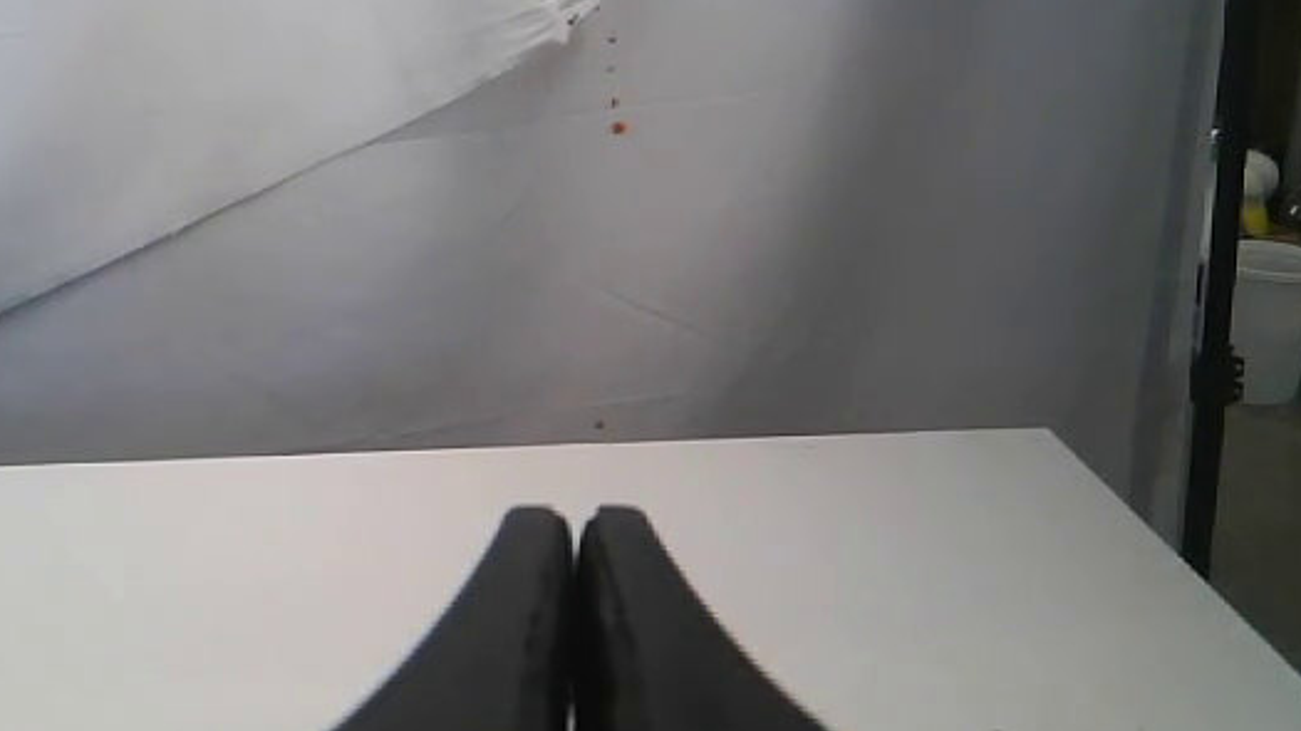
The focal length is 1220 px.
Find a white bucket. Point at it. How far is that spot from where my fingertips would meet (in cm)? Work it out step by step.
Where the fingertips would meet: pixel (574, 660), depth ≈ 12.0 cm
White bucket: pixel (1284, 278), depth ≈ 239.3 cm
Forward = object depth − fingertip depth = 239.3 − 12.0 = 227.3 cm
Right of the fingertips ≈ 140.7 cm
Down from the fingertips ≈ -10.8 cm
Distance = √(forward² + right² + down²) = √(227.3² + 140.7² + (-10.8)²) = 267.5 cm
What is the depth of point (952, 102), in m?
0.950
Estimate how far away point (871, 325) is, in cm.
100.6
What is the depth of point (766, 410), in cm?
102.4
